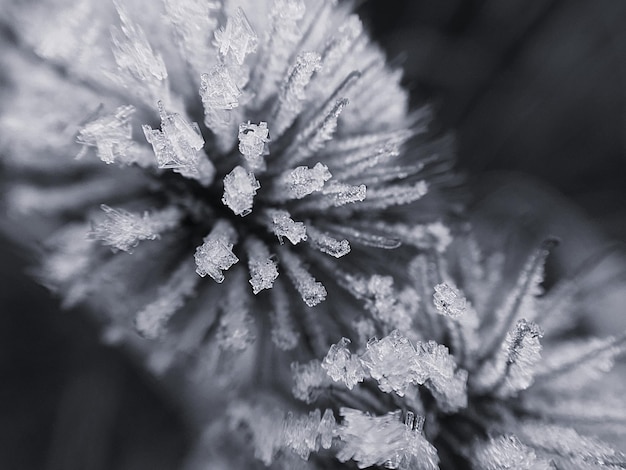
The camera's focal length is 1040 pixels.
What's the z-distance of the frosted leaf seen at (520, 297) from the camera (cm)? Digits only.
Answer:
7.7
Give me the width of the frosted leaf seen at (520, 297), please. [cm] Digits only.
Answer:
0.2
